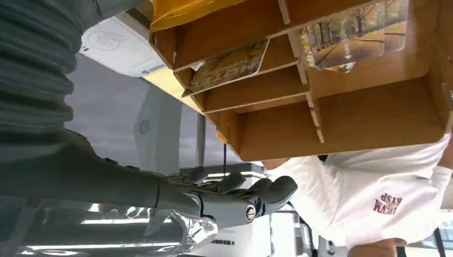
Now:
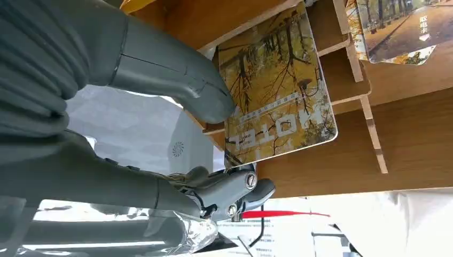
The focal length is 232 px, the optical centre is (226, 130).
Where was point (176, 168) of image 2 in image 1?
[142, 146]
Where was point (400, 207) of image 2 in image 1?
[339, 179]
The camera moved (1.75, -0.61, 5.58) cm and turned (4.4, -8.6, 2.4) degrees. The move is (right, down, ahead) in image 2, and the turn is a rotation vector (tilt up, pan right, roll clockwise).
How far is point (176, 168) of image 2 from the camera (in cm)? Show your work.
Same point in image 1: (142, 146)
Lens distortion: small
With the camera's turn undone = (142, 146) rotated by (-4.4, 8.6, -2.4) degrees = (180, 166)
Parallax in x = 180 - 176 = 4 px, too small to triangulate
Depth ≈ 138.3 cm
